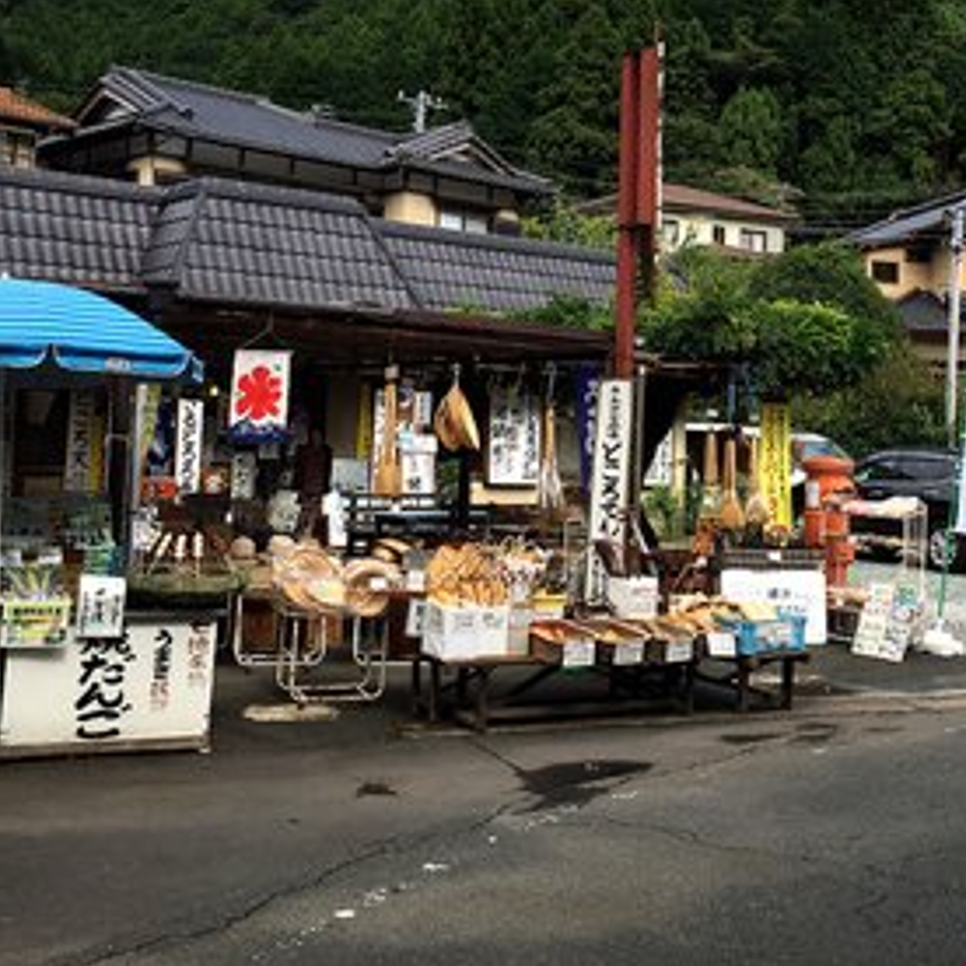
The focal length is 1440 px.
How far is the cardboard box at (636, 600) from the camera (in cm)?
961.7
